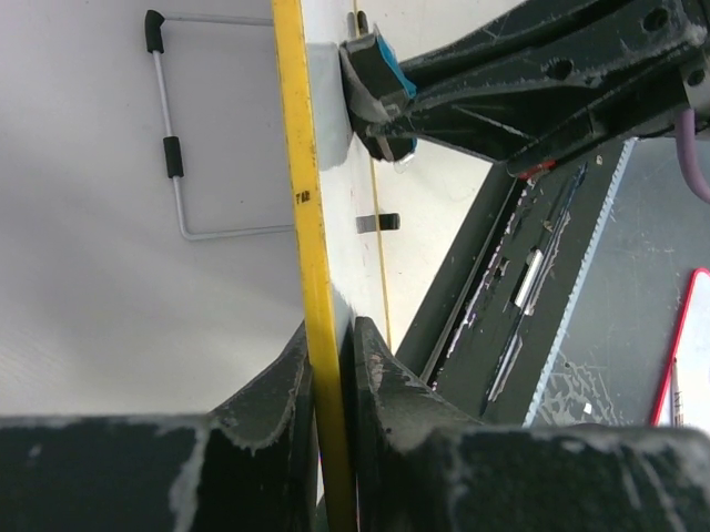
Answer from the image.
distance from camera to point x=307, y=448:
10.0 centimetres
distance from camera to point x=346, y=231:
14.1 centimetres
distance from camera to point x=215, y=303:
32.2 centimetres
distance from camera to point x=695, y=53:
16.5 centimetres
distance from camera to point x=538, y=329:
48.6 centimetres
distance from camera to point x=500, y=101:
19.6 centimetres
